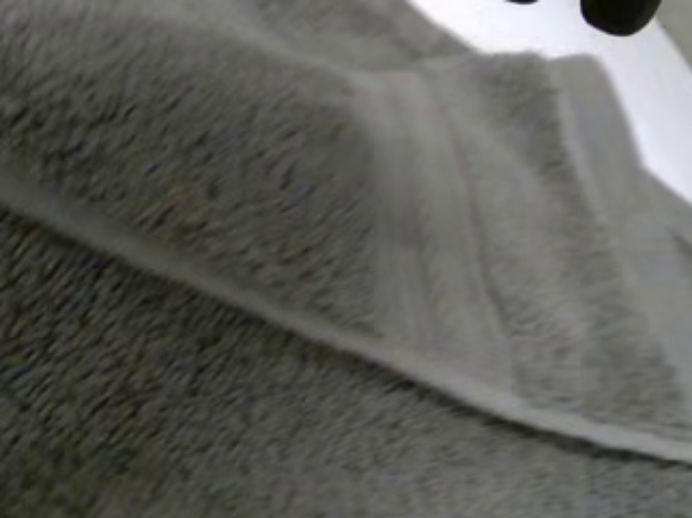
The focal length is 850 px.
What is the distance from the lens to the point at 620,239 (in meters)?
0.247

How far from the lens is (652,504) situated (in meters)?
0.190

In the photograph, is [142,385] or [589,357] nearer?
[142,385]

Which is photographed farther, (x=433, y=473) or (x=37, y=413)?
(x=433, y=473)

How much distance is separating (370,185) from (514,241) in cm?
4.5

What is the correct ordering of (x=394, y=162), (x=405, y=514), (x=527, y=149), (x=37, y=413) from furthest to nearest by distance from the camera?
(x=527, y=149) → (x=394, y=162) → (x=405, y=514) → (x=37, y=413)

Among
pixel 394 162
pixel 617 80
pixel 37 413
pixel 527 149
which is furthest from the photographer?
pixel 617 80

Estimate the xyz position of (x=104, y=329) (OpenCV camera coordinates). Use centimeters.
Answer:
(-4.0, 1.2, 14.1)

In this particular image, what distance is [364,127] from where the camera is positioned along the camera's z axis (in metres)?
0.224

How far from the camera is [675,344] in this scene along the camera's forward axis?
0.738 ft

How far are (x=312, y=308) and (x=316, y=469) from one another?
3.5 centimetres

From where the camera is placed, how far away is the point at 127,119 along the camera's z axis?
0.553 feet

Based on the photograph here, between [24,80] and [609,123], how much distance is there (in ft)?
0.620

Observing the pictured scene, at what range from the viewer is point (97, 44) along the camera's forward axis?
17.6 centimetres

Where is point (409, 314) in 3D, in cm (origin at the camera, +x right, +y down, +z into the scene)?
(1.4, 1.2, 18.9)

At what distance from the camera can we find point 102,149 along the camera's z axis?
0.161m

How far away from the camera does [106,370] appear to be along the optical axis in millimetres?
137

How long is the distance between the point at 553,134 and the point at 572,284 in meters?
0.064

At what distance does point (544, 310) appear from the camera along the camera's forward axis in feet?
0.707

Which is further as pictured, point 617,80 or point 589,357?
point 617,80

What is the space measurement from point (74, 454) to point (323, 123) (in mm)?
112

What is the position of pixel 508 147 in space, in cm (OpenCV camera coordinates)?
(5.0, -3.5, 26.3)
